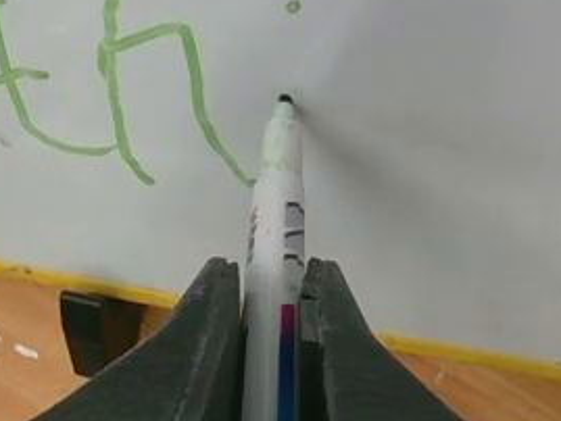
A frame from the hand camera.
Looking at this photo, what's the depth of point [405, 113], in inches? 7.6
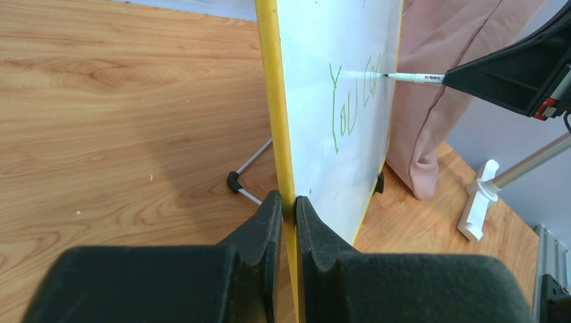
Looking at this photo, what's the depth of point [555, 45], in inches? 9.5
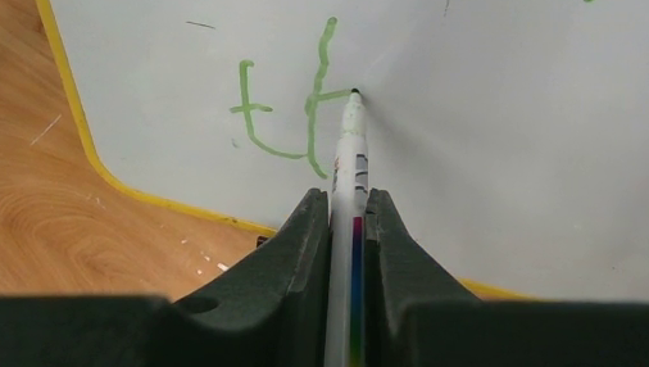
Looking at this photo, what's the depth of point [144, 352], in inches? 1.5
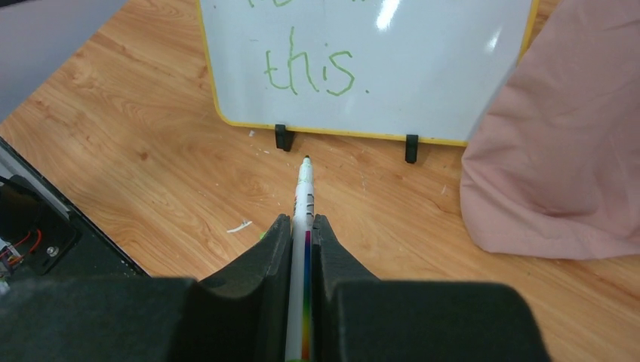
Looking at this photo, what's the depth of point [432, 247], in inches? 13.2
